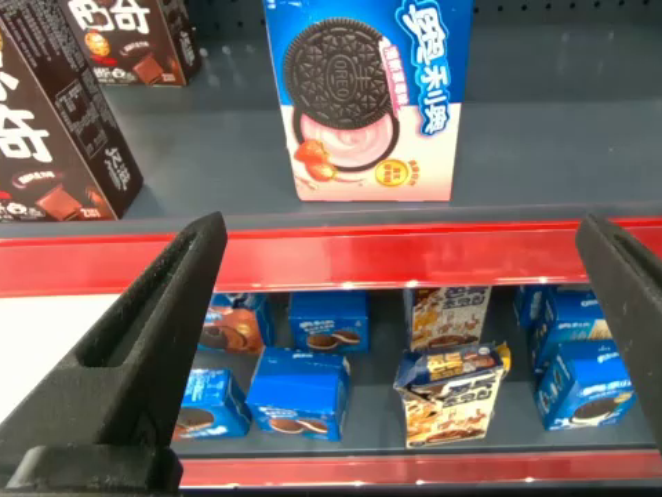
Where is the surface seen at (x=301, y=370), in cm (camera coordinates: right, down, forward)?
(-3.5, 14.7, 55.0)

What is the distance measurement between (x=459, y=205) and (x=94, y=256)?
21.7cm

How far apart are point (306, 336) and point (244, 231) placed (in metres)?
0.380

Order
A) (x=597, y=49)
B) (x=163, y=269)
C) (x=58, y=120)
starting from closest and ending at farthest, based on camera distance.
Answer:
1. (x=163, y=269)
2. (x=58, y=120)
3. (x=597, y=49)

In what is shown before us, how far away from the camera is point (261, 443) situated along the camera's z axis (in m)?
0.571

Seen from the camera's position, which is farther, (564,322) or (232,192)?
(564,322)

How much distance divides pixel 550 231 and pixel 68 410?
245mm

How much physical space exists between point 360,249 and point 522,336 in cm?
46.6

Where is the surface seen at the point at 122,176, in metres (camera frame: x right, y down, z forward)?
(-0.125, -0.043, 0.284)

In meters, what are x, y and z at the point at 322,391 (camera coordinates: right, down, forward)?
(-0.010, 0.166, 0.530)

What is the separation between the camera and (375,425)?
0.574 m

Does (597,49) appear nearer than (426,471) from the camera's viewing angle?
Yes

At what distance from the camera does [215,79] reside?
40.1cm

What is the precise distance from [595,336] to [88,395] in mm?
562

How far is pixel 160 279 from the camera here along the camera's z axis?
103 mm

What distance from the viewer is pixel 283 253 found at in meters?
0.269

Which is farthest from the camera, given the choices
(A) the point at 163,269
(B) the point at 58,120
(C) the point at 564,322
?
(C) the point at 564,322

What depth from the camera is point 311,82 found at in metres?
0.226

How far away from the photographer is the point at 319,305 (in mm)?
610

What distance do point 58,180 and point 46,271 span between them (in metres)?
0.063

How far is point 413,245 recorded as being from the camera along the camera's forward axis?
26.0cm

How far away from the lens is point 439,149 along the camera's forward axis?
0.804 feet

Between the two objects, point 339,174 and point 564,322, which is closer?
point 339,174
